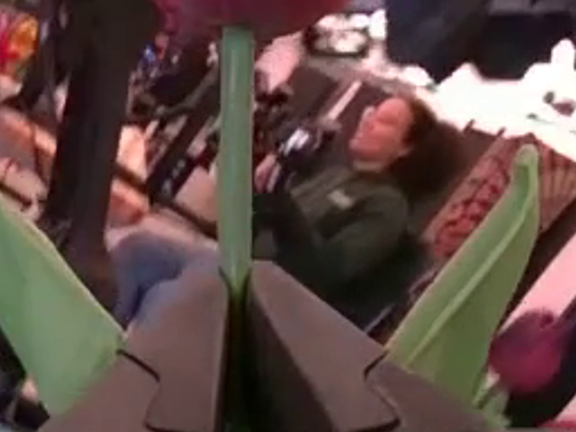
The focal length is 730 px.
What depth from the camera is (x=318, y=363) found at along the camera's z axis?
0.07m

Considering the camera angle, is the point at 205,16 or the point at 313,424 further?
the point at 205,16

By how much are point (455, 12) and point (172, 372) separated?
272mm

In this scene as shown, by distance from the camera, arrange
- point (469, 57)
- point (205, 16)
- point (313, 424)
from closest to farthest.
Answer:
point (313, 424) < point (205, 16) < point (469, 57)

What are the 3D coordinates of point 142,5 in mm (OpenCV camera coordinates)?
(-119, -172, 578)

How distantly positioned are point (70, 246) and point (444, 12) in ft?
1.10

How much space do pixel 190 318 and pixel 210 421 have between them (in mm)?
22

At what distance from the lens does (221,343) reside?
78 mm

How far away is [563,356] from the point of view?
0.59 metres

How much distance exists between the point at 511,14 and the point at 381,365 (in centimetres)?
29.8

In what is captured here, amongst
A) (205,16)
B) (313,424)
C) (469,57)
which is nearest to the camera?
(313,424)

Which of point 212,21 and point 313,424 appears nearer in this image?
point 313,424

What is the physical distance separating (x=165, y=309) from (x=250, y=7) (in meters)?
0.04

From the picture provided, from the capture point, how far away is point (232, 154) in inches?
4.20

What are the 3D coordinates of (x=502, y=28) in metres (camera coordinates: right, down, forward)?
(0.096, -0.086, 0.345)

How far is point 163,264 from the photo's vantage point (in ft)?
6.89

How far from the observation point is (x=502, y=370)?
0.60 m

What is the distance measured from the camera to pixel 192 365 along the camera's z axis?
0.07m

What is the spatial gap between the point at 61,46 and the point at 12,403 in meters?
0.29

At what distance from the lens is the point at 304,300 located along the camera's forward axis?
0.09 metres

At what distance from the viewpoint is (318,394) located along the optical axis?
0.07 m

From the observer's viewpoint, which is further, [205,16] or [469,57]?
[469,57]

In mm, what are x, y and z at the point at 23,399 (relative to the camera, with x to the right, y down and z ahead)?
(-203, 141, 544)
